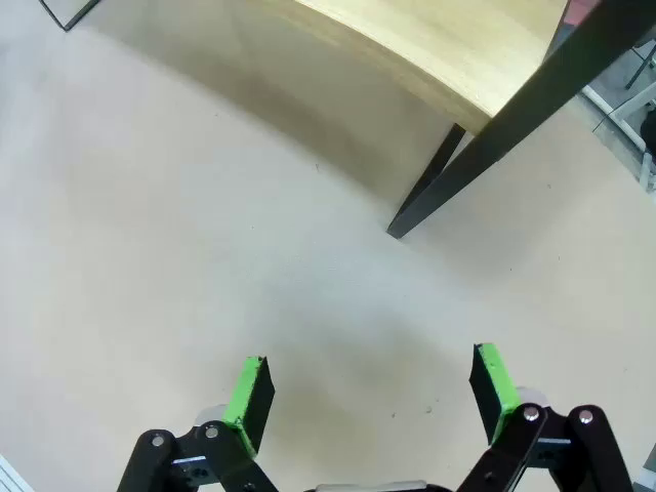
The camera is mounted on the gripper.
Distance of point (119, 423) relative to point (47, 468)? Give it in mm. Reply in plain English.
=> 106 millimetres
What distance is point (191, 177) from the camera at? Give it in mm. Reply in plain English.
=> The depth is 247 millimetres.
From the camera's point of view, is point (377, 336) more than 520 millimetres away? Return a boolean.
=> False
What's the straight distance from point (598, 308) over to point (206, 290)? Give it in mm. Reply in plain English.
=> The distance is about 300 millimetres.
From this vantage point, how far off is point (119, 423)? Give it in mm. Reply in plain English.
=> Estimated at 225 millimetres.
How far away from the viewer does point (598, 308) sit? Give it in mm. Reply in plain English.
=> It's roughly 240 millimetres from the lens.
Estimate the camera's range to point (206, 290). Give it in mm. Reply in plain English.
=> Depth: 238 millimetres.
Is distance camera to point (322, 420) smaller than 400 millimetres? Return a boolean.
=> True
